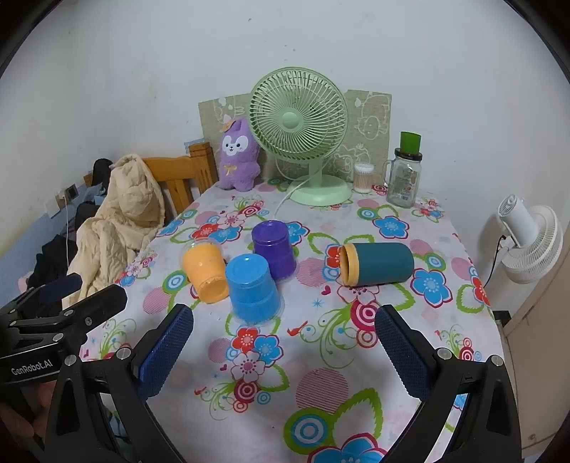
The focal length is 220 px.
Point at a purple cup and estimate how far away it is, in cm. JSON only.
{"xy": [270, 235], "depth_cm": 30.4}
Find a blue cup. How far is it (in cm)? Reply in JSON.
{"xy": [254, 296], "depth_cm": 25.0}
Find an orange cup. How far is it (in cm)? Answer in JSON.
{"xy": [202, 261], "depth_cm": 30.3}
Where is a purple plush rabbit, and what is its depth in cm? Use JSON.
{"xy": [238, 171], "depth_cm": 59.7}
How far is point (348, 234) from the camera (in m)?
0.43
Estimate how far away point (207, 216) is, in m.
0.53
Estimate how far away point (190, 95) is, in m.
0.57
